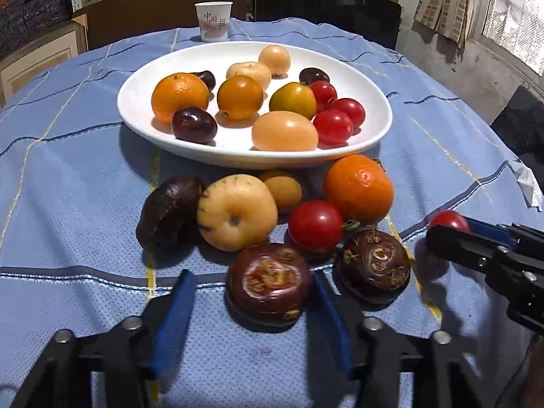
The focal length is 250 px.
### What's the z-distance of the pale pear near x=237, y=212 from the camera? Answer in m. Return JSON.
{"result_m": 0.115}

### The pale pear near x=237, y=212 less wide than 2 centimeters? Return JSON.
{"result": false}

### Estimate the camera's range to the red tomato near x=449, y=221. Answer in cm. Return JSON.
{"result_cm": 11.4}

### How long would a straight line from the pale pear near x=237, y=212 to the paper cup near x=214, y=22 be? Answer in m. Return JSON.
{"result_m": 0.437}

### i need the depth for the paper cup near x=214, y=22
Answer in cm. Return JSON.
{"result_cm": 35.8}

